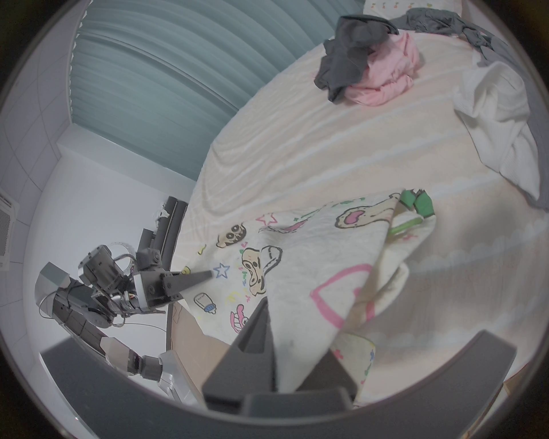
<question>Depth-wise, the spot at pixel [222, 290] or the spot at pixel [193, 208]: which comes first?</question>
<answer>spot at pixel [222, 290]</answer>
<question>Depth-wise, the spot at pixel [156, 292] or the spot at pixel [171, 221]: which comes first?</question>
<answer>spot at pixel [156, 292]</answer>
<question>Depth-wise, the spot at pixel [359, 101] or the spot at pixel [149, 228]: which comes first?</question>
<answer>spot at pixel [359, 101]</answer>
